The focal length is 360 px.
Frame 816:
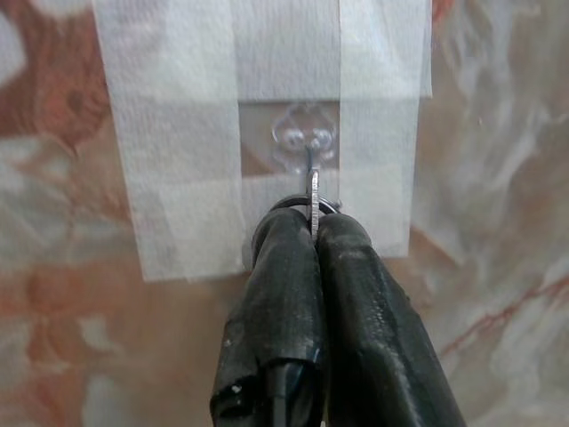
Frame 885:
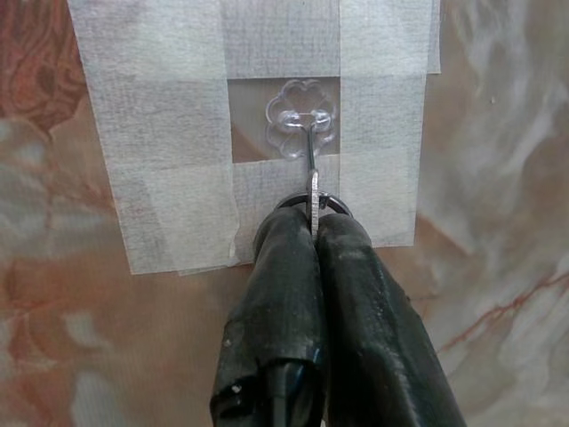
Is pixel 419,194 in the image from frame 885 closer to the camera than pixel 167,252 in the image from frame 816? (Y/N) N
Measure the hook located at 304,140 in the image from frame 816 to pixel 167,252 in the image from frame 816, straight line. 5.7 centimetres
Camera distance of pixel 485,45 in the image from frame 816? 13.5 centimetres
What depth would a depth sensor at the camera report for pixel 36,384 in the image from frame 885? 10.9 centimetres
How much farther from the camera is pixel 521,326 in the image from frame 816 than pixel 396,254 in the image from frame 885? 5.6 centimetres
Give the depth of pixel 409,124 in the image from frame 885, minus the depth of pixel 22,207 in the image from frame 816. 2.7 centimetres
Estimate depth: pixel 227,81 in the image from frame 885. 9.8 centimetres
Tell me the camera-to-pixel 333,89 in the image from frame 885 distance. 10.9 centimetres
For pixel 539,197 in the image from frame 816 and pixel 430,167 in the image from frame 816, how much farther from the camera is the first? 3.0 centimetres
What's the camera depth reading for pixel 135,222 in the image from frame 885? 10.3 centimetres
